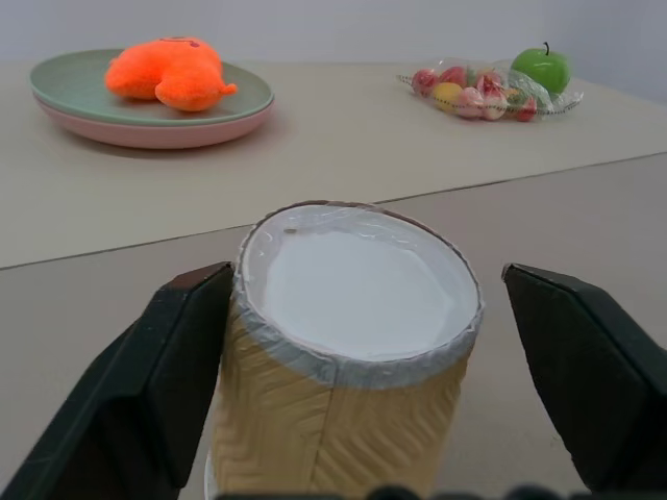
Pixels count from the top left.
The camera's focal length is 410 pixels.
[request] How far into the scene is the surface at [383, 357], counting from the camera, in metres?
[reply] It's about 0.074m away.
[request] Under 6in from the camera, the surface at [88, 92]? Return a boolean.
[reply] false
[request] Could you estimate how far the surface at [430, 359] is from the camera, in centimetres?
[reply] It's about 7.8cm away.
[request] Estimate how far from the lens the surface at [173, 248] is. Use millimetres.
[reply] Its depth is about 221mm.
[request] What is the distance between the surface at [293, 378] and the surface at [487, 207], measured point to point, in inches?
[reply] roughly 10.3in
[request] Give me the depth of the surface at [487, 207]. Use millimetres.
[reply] The surface at [487, 207] sits about 302mm away.
